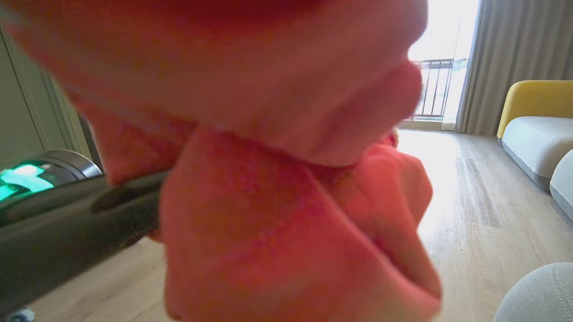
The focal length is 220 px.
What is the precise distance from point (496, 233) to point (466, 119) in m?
2.400

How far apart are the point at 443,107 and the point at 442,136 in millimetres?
567

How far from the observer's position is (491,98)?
2.540 m

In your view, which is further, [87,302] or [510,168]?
[510,168]

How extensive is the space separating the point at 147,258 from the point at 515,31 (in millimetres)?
3809

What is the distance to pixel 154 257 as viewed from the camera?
0.874 meters

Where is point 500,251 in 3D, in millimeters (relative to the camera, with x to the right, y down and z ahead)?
(832, 351, 826)

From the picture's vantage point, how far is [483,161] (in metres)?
1.757

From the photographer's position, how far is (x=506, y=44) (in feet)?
7.687

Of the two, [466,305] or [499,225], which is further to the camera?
[499,225]

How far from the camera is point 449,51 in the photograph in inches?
106.41

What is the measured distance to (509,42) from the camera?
232.2 cm

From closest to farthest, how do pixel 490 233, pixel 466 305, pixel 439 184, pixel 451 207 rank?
pixel 466 305 < pixel 490 233 < pixel 451 207 < pixel 439 184

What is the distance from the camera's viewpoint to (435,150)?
82.67 inches

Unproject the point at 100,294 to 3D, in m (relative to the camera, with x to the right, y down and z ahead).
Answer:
(-0.628, 0.453, 0.727)

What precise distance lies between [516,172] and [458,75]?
176.4cm

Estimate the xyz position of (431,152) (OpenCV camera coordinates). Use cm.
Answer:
(133.8, -7.5, 202.1)

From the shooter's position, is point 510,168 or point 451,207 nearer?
point 451,207

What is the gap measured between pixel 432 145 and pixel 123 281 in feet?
8.603

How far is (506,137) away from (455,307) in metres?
2.087

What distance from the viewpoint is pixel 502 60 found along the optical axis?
94.38 inches

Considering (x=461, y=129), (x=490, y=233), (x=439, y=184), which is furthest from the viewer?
(x=461, y=129)

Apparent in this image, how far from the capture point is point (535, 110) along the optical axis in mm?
1808
